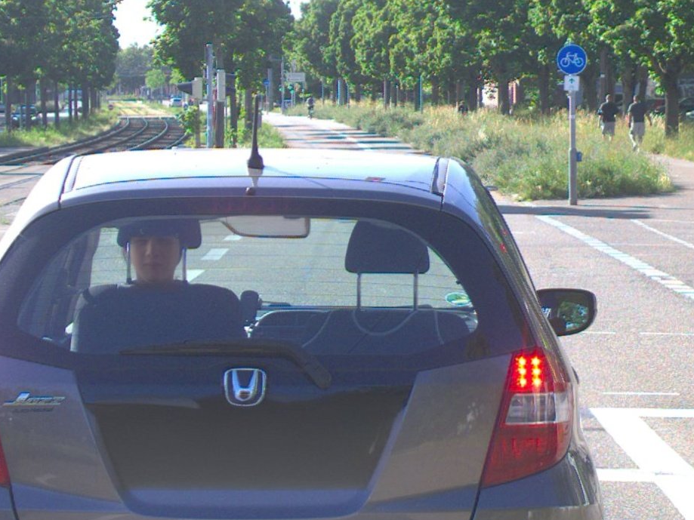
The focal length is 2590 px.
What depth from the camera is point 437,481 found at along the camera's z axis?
18.7ft

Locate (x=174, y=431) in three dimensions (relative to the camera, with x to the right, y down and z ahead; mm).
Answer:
(-382, 377, 5752)

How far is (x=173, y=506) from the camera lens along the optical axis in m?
5.75

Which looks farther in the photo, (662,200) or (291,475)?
(662,200)

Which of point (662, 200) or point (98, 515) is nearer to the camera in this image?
point (98, 515)

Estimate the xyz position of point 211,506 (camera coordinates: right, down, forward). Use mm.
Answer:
(-300, 541, 5742)

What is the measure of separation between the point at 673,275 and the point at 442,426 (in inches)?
966

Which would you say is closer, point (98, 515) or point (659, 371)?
point (98, 515)

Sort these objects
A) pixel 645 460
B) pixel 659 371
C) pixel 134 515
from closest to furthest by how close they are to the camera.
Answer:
1. pixel 134 515
2. pixel 645 460
3. pixel 659 371

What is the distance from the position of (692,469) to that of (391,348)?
18.5ft

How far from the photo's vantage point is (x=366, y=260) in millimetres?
7198

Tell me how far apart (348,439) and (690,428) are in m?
8.92

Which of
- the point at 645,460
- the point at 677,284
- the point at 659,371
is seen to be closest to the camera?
the point at 645,460

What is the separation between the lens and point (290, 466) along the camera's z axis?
576cm

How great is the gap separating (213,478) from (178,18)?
62.4 m

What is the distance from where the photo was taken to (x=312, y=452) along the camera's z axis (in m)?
5.83

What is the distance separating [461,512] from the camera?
5757 mm

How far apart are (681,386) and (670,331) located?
4732 mm

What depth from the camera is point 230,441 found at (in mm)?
5729

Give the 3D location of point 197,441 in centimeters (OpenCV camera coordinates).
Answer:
(-33, 40, 573)

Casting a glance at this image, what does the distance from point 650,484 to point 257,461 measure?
6.41 metres

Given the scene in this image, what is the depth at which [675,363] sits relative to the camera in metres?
18.9

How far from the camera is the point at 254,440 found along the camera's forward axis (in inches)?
227
